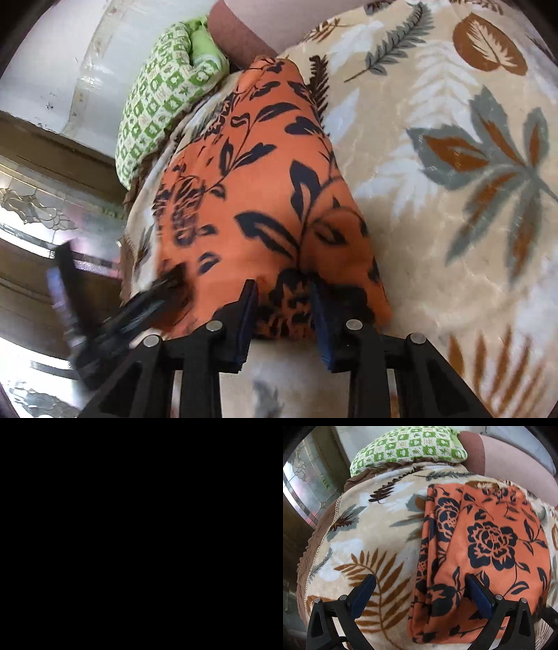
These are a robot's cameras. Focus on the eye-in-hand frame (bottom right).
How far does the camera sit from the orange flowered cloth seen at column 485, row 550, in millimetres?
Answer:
97 millimetres
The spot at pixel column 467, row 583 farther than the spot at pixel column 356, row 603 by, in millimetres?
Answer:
28 millimetres
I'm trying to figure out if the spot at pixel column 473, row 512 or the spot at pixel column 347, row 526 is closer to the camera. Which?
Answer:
the spot at pixel column 473, row 512
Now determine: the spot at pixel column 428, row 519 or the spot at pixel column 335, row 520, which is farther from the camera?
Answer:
the spot at pixel column 335, row 520
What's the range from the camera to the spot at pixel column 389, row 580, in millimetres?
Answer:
146 millimetres
